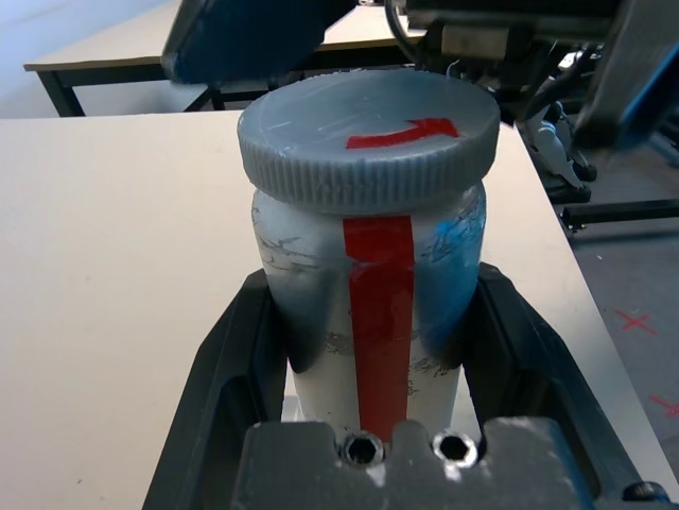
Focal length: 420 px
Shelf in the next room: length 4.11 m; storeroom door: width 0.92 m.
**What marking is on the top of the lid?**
The top of the lid has a red arrow on it.

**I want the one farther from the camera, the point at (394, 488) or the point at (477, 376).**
The point at (477, 376)

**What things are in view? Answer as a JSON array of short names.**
["white container with a screw lid", "black gripper", "light-coloured tables", "grey floor", "red marks on the floor"]

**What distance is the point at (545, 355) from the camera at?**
0.090 m

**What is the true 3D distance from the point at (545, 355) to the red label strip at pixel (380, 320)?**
0.037 m

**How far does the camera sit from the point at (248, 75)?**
0.109 m

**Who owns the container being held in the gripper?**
Can't tell from the photo.

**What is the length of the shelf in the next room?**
The shelf in the next room is 4.11 m long.

